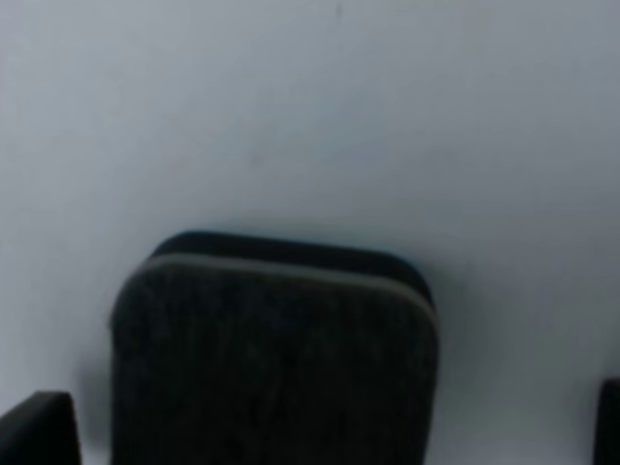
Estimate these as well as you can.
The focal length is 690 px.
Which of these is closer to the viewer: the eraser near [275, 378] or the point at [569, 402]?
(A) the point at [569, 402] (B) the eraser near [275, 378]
B
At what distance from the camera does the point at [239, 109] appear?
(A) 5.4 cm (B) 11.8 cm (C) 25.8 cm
B
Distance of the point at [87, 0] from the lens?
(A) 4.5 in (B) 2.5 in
A
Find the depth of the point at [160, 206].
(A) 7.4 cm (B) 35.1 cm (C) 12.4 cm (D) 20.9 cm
C
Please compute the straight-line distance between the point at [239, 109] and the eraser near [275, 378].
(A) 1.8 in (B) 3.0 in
A
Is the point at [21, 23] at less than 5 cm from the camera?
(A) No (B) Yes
A
